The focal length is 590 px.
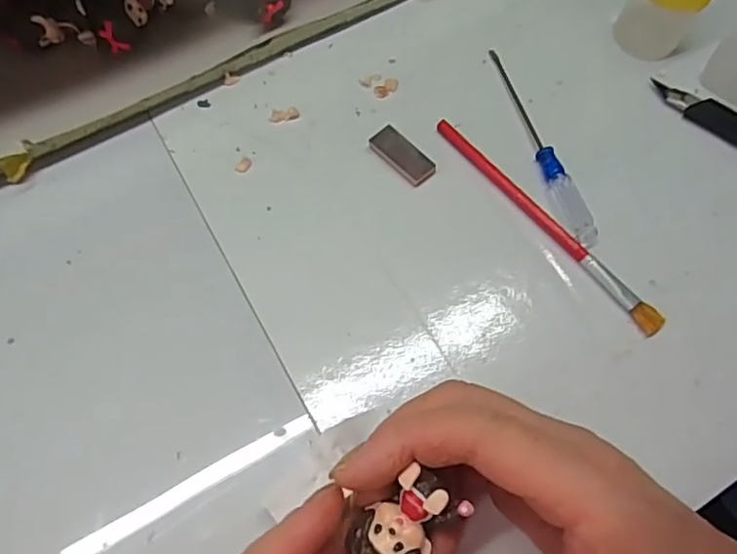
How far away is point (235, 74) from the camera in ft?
1.02

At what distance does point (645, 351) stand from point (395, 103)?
0.17m

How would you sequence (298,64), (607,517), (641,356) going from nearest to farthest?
(607,517)
(641,356)
(298,64)

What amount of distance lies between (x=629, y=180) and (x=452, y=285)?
0.365 ft

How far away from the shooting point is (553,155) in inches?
11.72

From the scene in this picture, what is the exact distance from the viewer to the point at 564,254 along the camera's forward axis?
0.911ft

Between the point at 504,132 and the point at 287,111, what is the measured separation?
0.374ft

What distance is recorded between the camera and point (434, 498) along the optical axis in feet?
0.56

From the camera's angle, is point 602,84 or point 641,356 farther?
point 602,84

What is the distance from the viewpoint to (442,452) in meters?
0.17

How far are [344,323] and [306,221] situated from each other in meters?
0.06

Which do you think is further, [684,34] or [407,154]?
[684,34]

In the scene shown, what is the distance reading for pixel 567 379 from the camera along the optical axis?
25.9 centimetres

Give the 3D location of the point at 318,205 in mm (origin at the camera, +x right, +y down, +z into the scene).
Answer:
(-24, -35, 285)

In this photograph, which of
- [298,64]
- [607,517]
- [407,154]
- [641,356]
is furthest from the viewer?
[298,64]

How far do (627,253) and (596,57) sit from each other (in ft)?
0.41

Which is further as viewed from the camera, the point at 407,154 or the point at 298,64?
the point at 298,64

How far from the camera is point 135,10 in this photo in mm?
287

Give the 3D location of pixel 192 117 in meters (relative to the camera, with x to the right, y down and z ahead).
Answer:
(-0.091, -0.082, 0.303)

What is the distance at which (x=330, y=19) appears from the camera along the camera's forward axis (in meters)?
0.32

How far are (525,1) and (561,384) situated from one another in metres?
0.23

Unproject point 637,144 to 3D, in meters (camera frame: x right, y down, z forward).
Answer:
(0.143, -0.070, 0.311)

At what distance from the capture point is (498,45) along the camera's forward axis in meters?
0.34
